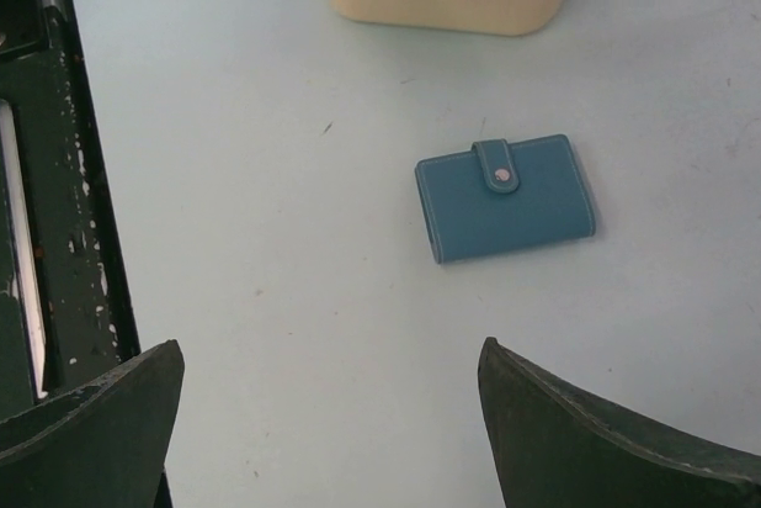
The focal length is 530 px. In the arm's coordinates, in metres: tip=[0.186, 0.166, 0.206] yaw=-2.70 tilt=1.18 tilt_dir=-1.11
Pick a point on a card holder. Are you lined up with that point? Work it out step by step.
Card holder: at (504, 196)
Going straight down, the gripper lands at: (346, 411)
Gap right in the image ≈ 0.106 m
Gap up in the image ≈ 0.136 m
Image right, in the arm's axes = (cos(yaw), sin(yaw)) = (cos(-2.70), sin(-2.70)) = (-0.904, -0.427)
Image up, in the arm's axes = (-sin(yaw), cos(yaw)) = (0.427, -0.904)
Move = gap right × image right + gap up × image up = 0.106 × (-0.904, -0.427) + 0.136 × (0.427, -0.904) = (-0.038, -0.168) m
Goal = tip + move = (0.186, 0.166) + (-0.038, -0.168) = (0.148, -0.002) m
Distance to move = √((-0.038)² + (-0.168)²) = 0.172 m
Lined up (within 0.02 m)? 0.172 ≥ 0.02, so no
